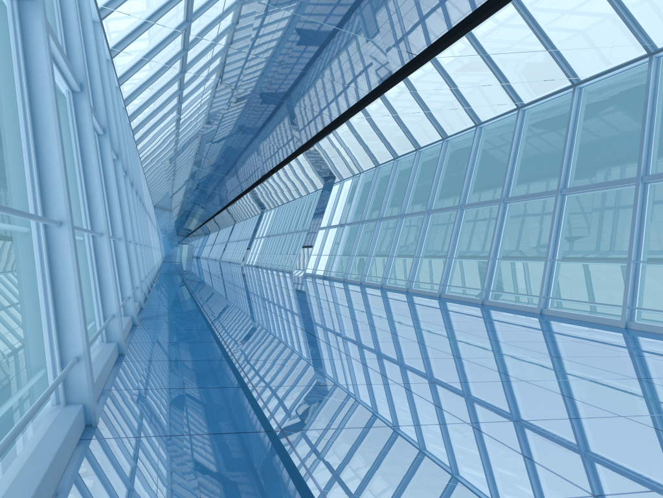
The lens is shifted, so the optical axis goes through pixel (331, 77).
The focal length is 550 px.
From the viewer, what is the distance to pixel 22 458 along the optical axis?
4820 centimetres

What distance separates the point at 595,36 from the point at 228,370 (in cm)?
665

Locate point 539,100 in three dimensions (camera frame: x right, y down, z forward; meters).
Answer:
(4.82, 0.53, 12.70)

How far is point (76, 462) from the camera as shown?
86.7 inches

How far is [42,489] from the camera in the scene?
70.2 inches

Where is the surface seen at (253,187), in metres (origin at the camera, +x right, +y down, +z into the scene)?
(-3.41, 4.76, 23.95)

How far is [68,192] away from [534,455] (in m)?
2.62

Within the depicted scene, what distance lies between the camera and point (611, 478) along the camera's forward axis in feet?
7.36

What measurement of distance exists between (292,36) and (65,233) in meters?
5.43

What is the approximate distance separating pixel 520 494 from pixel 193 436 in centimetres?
145

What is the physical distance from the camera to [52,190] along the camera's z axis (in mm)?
2924

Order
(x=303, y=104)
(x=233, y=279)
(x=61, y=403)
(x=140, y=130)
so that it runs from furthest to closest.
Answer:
(x=61, y=403) → (x=233, y=279) → (x=140, y=130) → (x=303, y=104)

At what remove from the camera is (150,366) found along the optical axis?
160 inches

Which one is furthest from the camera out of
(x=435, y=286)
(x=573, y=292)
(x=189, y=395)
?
(x=573, y=292)

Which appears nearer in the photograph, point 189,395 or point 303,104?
point 189,395

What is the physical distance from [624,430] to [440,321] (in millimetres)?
5262

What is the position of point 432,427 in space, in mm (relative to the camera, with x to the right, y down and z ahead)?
(522, 1810, 2842)

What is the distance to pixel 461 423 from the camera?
2944 mm

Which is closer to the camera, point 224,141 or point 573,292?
point 224,141

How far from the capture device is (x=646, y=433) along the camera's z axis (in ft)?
9.47

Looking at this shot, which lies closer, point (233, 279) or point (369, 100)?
point (369, 100)

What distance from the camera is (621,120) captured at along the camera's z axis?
155ft

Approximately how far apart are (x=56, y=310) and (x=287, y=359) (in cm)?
238
